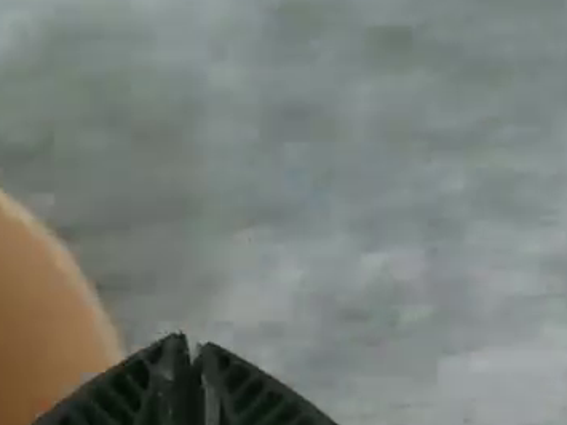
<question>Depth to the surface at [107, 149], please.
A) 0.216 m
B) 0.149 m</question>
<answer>B</answer>
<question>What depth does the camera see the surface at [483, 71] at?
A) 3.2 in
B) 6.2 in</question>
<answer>B</answer>
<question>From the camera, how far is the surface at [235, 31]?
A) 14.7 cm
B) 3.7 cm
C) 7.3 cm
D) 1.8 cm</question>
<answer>A</answer>
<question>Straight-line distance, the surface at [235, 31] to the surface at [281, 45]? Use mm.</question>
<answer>10 mm</answer>
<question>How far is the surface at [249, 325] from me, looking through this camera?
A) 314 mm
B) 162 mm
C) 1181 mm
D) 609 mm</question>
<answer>B</answer>
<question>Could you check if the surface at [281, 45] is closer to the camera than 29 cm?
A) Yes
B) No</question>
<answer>A</answer>
